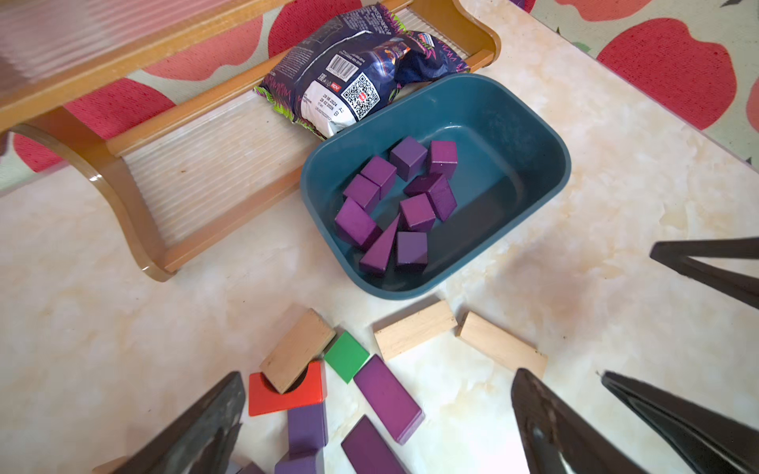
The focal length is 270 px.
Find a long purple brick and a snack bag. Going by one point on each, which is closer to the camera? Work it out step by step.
Long purple brick: at (399, 412), depth ~ 21.5 cm
Snack bag: at (344, 73), depth ~ 27.5 cm
Comparison: 21.5 < 27.5
Closer: long purple brick
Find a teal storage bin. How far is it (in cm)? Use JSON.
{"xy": [512, 172], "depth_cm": 31.4}
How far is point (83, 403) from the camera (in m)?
0.232
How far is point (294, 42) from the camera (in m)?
0.429
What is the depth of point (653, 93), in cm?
42.5
